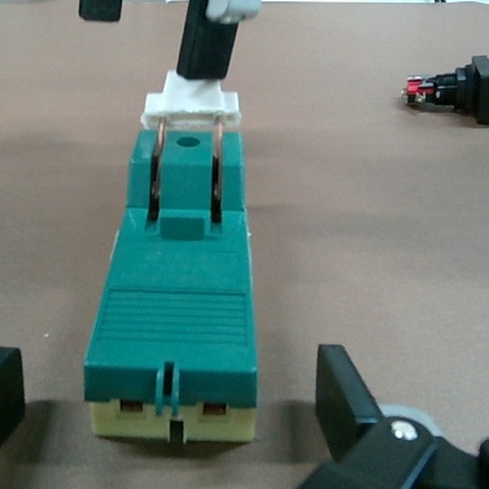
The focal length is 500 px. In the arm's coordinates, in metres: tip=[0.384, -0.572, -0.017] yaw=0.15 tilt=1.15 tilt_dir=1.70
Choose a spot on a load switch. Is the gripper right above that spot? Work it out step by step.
Load switch: at (171, 309)
Spot straight below the gripper: (167, 373)
Gap right in the picture ≈ 0.002 m
Gap up in the picture ≈ -0.012 m (measured parallel to the ground, though from here the point appears above the landing spot)
Picture right, in the arm's axes = (cos(yaw), sin(yaw)) = (cos(0.15), sin(0.15)) = (0.989, 0.149)
Picture up, in the arm's axes = (-sin(yaw), cos(yaw)) = (-0.149, 0.989)
Move = gap right · picture right + gap up · picture up = 0.002 · (0.989, 0.149) + (-0.012) · (-0.149, 0.989) = (0.004, -0.012) m
Target = tip + move = (0.384, -0.572) + (0.004, -0.012) = (0.388, -0.584) m
Length of the move = √(0.004² + (-0.012)²) = 0.013 m
Lined up (within 0.02 m)? 0.013 < 0.02, so yes
